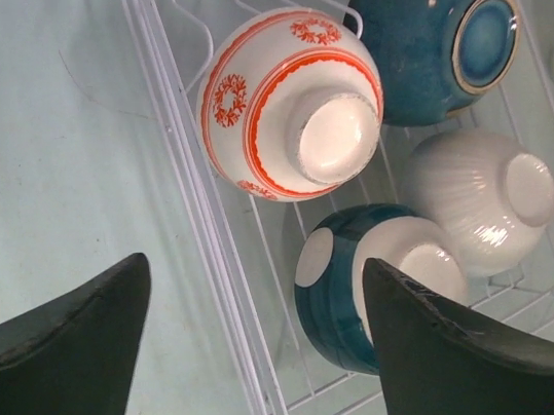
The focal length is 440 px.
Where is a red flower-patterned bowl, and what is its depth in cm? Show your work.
Location: (290, 92)
Edges: (270, 11), (308, 199)
Size in the image = √((308 − 270)² + (199 − 11)²) = 192 px
Physical size ≈ 10.1 cm
Depth = focal length × physical size ÷ size in the image = 440 × 10.1 ÷ 192 = 23.1 cm
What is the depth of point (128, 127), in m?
0.289
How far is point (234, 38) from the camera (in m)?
0.230
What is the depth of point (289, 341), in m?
0.313
